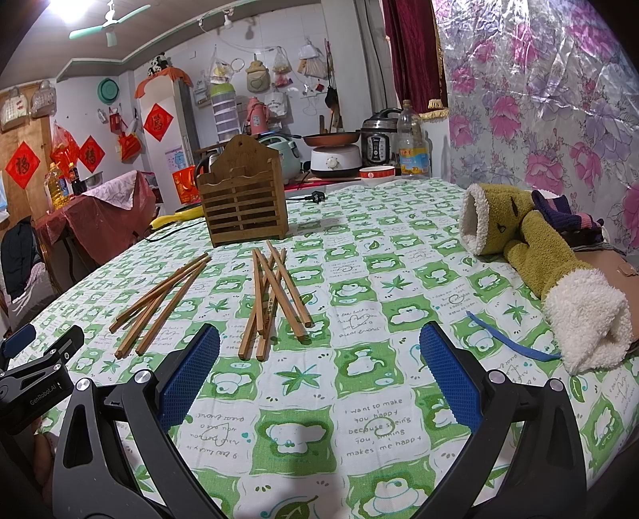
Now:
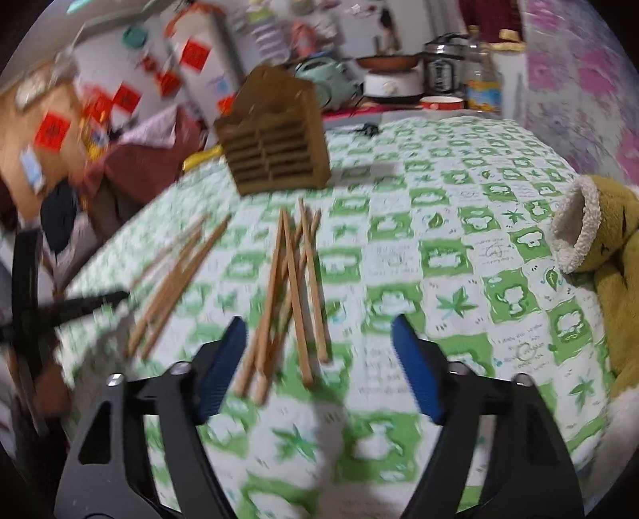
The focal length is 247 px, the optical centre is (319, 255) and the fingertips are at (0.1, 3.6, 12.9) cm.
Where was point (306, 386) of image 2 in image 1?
[299, 339]
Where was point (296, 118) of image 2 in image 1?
[266, 180]
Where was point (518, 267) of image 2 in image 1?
[439, 259]
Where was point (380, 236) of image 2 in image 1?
[334, 258]
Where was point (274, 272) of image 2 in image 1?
[257, 282]
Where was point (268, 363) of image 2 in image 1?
[265, 331]
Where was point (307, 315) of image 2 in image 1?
[289, 303]
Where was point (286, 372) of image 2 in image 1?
[279, 336]
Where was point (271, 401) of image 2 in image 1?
[270, 355]
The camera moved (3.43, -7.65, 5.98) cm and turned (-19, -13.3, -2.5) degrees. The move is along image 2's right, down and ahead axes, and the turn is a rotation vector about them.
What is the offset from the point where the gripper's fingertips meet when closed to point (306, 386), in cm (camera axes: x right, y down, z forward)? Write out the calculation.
In image 1: (299, 339)
Lens distortion: significant, but it mostly cancels in the depth
Corrected for the turn = (299, 339) rotated by (19, 13.3, 2.5) degrees = (355, 254)
Parallax in y = 254 − 386 = -132 px
Pixels from centre = 254 − 255 = -1 px
Depth = (focal length × move down − pixels from centre × move ahead) / parallax = (247 × (-7.65) − (-1) × 5.98) / (-132) = (-1889.55 − (-5.98)) / (-132) = -1883.57 / (-132) = 14.3 cm
Right of the camera ≈ -0.8 cm
Down from the camera ≈ 8.5 cm
From the fingertips = (right, down, depth) − fingertips = (-0.8, 8.5, 14.3) − (0.1, 3.6, 12.9) = (-0.9, 4.9, 1.4) cm
Would closing now pinch that exact spot? no
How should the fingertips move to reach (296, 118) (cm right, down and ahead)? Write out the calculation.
In image 1: (266, 180)
Lens distortion: too large to triangulate
Depth by eye ≈ 27.0 cm
Right of the camera ≈ -2.9 cm
Down from the camera ≈ -16.9 cm
From the fingertips = (right, down, depth) − fingertips = (-2.9, -16.9, 27.0) − (0.1, 3.6, 12.9) = (-3.0, -20.5, 14.1) cm
Would closing now pinch that exact spot? no
